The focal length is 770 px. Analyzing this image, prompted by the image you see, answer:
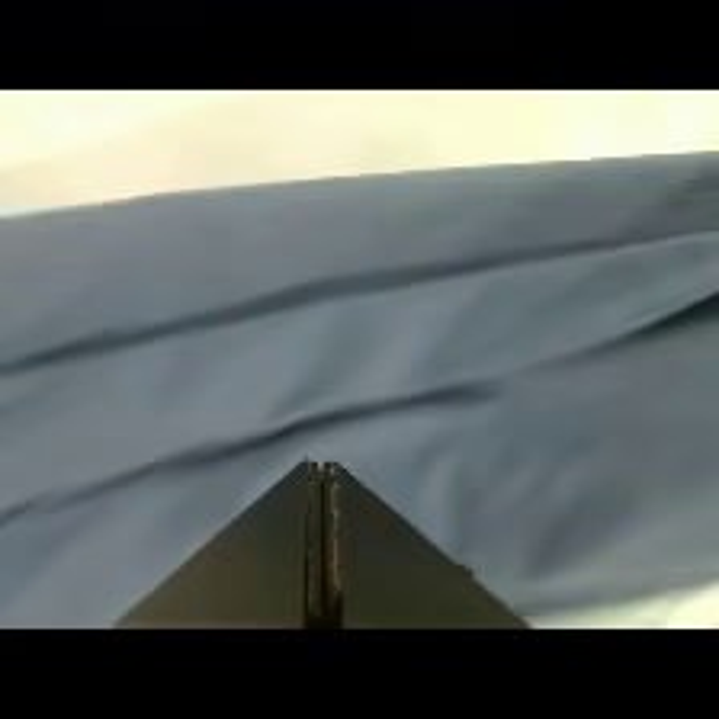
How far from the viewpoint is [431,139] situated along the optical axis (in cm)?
31.7

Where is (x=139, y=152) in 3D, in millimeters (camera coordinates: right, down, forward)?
(-63, -71, 248)

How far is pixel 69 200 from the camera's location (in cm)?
23.9

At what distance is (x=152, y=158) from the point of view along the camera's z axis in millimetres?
251

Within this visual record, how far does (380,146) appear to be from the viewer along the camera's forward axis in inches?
11.92

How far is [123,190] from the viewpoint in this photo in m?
0.248

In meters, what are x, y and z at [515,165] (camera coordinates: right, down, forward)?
(0.080, -0.092, 0.341)

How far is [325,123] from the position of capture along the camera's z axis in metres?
0.287

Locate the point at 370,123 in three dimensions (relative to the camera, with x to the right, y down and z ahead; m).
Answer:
(0.014, -0.096, 0.299)

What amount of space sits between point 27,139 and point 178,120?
0.049 meters

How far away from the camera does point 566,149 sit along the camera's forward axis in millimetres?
366

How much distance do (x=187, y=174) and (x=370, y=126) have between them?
0.080m

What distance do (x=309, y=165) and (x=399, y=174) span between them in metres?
0.043

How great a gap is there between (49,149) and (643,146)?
0.988 feet

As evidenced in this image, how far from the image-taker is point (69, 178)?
23.8 centimetres

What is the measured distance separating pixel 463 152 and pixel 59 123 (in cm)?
16.8

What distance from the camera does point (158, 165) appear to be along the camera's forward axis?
0.252 metres
